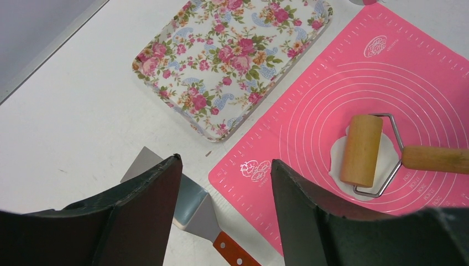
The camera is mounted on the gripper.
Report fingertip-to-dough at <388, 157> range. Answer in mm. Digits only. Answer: 301
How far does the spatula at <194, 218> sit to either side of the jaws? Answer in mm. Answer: left 55
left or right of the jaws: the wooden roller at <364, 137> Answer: right
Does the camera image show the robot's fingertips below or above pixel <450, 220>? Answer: above
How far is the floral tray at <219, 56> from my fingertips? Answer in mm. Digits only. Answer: 294
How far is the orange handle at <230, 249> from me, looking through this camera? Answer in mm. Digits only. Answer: 298
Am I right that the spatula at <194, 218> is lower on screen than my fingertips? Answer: yes
